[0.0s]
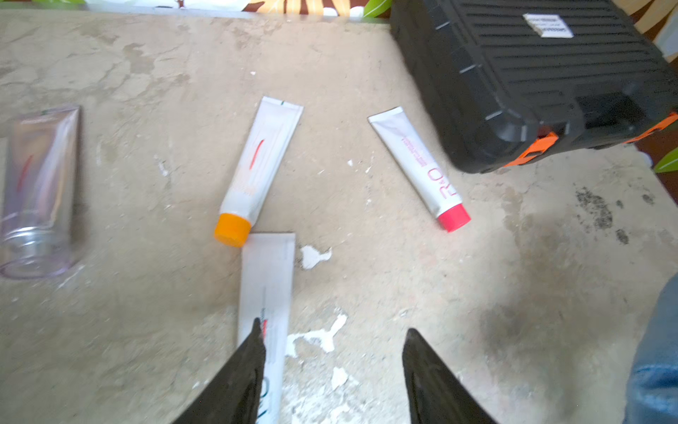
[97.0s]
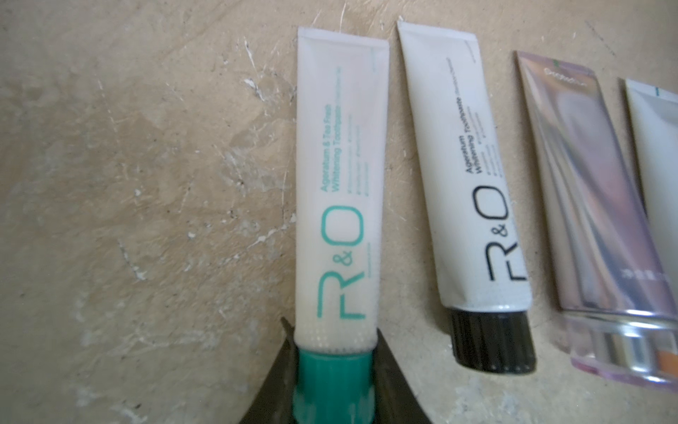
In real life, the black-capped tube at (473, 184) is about 0.160 metres long.
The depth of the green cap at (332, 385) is 0.071 metres.
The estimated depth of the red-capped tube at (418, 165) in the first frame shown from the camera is 0.267 metres.
